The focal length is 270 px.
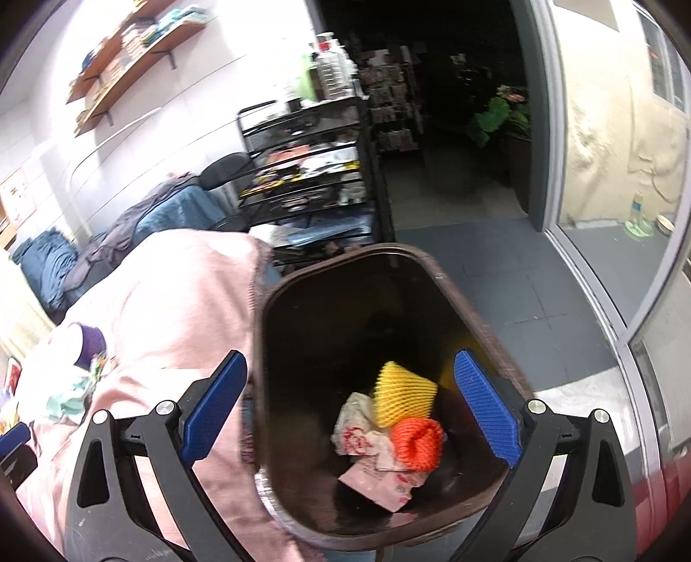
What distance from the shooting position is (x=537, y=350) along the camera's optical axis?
767 millimetres

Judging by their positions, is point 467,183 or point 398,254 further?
point 467,183

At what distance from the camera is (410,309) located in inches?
13.77

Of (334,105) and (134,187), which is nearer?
(334,105)

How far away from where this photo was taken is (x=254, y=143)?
67.0cm

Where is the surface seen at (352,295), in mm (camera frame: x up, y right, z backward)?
(-21, 2, -354)

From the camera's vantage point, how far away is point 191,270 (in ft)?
0.98

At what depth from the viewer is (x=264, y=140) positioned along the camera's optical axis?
0.67m

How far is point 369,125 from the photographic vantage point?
67.7cm

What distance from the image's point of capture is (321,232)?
705 millimetres

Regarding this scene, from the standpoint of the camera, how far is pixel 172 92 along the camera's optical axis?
2.962 feet

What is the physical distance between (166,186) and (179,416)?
4.438ft

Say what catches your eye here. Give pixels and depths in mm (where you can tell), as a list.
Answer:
- orange foam net (416, 442)
- dark brown trash bin (480, 324): 210 mm
- yellow foam net (401, 391)
- glass door (605, 181)

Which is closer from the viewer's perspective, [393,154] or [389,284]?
[389,284]

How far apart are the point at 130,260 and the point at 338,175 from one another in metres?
0.48

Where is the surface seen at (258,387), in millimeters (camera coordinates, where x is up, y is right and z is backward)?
(-94, -81, -208)

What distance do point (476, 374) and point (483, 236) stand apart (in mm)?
1476

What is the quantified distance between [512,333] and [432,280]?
808 mm
